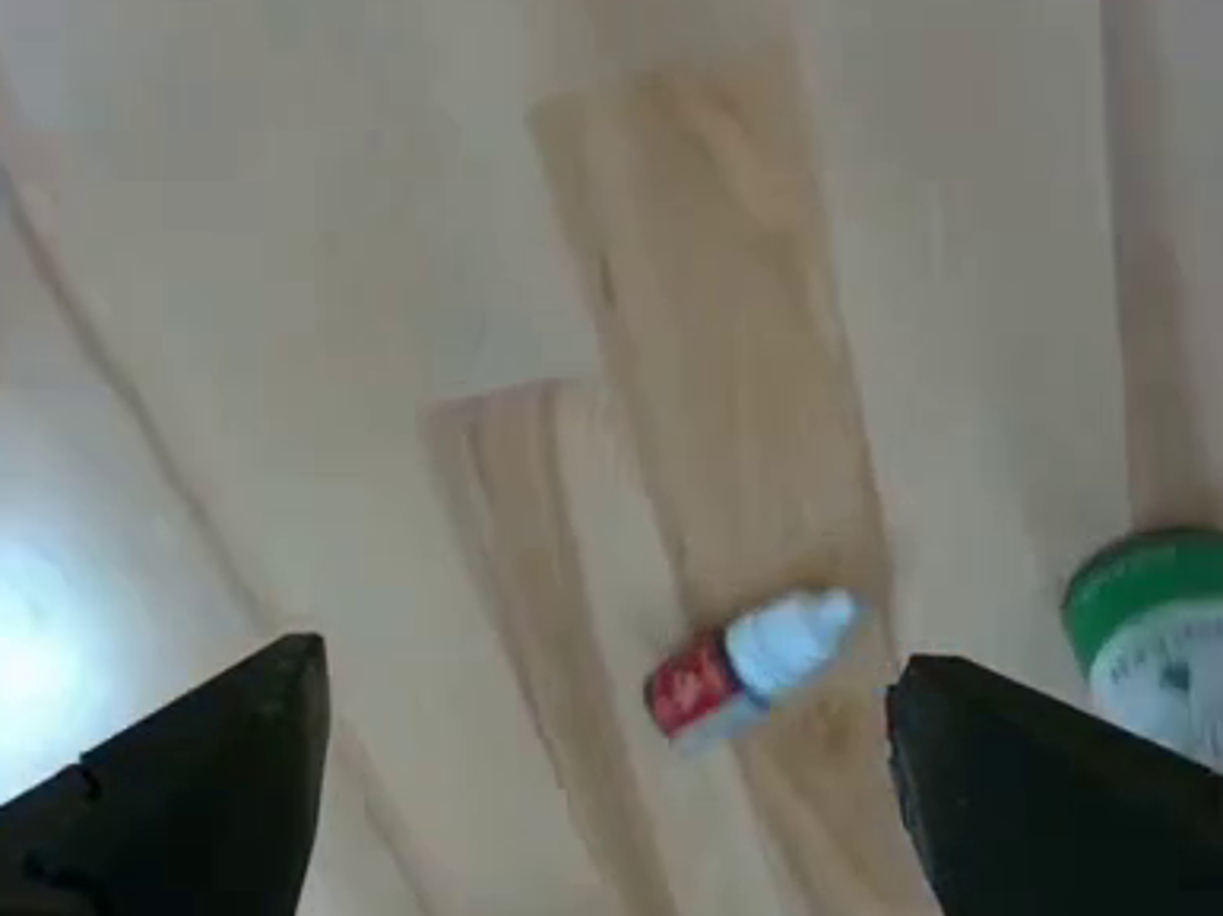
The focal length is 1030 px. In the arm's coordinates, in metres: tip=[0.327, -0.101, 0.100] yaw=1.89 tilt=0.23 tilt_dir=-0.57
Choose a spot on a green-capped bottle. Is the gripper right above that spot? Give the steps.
Green-capped bottle: pixel (1202, 657)
Going straight down, the gripper lands at: (670, 378)
Gap right in the image ≈ 0.089 m
Gap up in the image ≈ -0.030 m
Image right, in the arm's axes = (cos(yaw), sin(yaw)) = (cos(1.89), sin(1.89)) = (-0.314, 0.949)
Image up, in the arm's axes = (-sin(yaw), cos(yaw)) = (-0.949, -0.314)
Move = gap right × image right + gap up × image up = 0.089 × (-0.314, 0.949) + (-0.030) × (-0.949, -0.314) = (0.001, 0.094) m
Goal = tip + move = (0.327, -0.101) + (0.001, 0.094) = (0.328, -0.007) m
Length of the move = √(0.001² + 0.094²) = 0.094 m
Lined up (within 0.02 m)? 0.094 ≥ 0.02, so no
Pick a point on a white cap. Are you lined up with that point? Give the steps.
White cap: pixel (749, 664)
Going straight down, the gripper lands at: (670, 378)
Gap right in the image ≈ 0.019 m
Gap up in the image ≈ -0.056 m
Image right, in the arm's axes = (cos(yaw), sin(yaw)) = (cos(1.89), sin(1.89)) = (-0.314, 0.949)
Image up, in the arm's axes = (-sin(yaw), cos(yaw)) = (-0.949, -0.314)
Move = gap right × image right + gap up × image up = 0.019 × (-0.314, 0.949) + (-0.056) × (-0.949, -0.314) = (0.047, 0.036) m
Goal = tip + move = (0.327, -0.101) + (0.047, 0.036) = (0.374, -0.065) m
Length of the move = √(0.047² + 0.036²) = 0.059 m
Lined up (within 0.02 m)? 0.059 ≥ 0.02, so no
